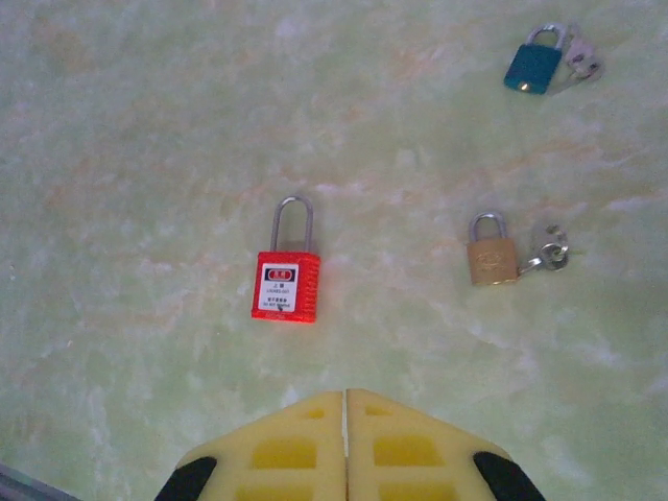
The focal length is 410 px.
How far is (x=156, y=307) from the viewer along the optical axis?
328 millimetres

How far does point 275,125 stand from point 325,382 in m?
0.19

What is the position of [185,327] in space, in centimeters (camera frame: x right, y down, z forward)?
(-11.7, 5.9, 31.3)

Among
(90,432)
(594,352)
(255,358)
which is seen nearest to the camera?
(594,352)

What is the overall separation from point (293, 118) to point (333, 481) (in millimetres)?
289

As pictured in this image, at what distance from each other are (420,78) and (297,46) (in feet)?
0.36

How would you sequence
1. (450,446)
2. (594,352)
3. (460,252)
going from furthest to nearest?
(460,252), (594,352), (450,446)

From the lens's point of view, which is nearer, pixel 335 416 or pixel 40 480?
pixel 335 416

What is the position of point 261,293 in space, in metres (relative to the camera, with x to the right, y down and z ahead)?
(-0.050, 0.028, 0.268)

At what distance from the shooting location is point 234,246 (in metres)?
0.31

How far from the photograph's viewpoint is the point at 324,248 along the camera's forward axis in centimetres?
27.9

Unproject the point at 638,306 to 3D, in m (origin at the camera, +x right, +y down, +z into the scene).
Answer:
(0.152, 0.028, 0.203)

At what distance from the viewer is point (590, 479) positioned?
0.648 ft

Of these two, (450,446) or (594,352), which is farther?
(594,352)

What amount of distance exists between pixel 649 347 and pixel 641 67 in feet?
0.50

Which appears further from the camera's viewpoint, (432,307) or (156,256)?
(156,256)

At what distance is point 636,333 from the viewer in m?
0.20

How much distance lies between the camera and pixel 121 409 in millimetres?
322

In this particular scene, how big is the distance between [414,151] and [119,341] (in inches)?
11.06

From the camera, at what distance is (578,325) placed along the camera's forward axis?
212 mm

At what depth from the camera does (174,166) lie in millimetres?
351

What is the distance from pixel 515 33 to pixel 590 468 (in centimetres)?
25.1

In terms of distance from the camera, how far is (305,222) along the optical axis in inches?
11.36
